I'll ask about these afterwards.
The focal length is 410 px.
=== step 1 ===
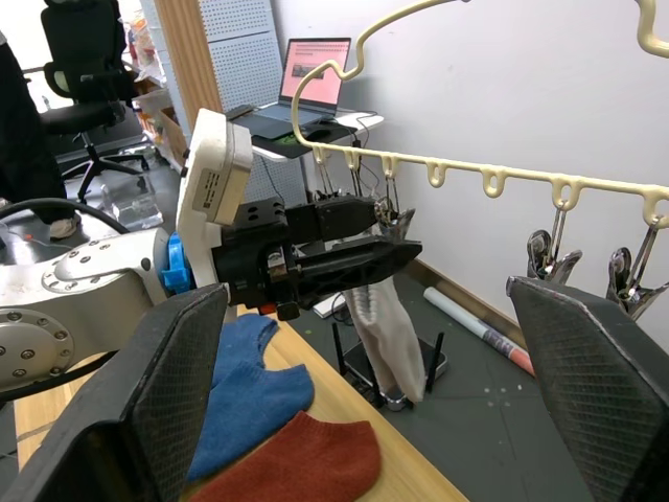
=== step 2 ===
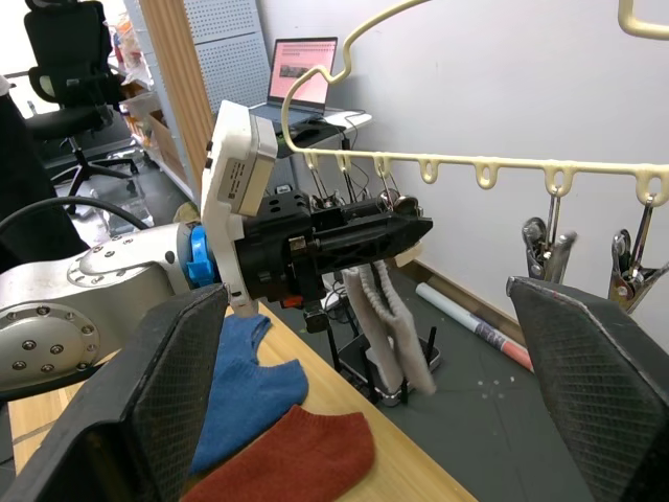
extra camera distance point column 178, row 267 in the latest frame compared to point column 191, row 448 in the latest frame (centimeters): 14.3
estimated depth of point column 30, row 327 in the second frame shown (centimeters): 19.9
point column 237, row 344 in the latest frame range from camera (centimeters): 47.1
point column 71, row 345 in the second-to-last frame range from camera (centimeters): 20.5
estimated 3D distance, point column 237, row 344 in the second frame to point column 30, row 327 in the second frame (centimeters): 28.4
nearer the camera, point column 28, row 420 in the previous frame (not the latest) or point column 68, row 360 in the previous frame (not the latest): point column 68, row 360 in the previous frame (not the latest)
